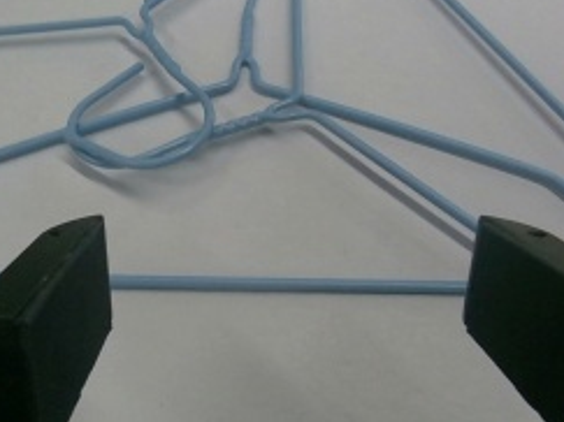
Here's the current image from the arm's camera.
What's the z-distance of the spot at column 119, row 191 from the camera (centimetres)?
It's 20.0 cm away.
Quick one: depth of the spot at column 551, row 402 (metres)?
It's about 0.083 m away.
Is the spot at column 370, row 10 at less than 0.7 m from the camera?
Yes
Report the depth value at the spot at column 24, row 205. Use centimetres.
The camera is 19.5 cm from the spot at column 24, row 205.
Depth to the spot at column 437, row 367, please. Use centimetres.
Approximately 16.7 cm.
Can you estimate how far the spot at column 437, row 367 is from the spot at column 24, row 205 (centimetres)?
They're about 16.6 cm apart.
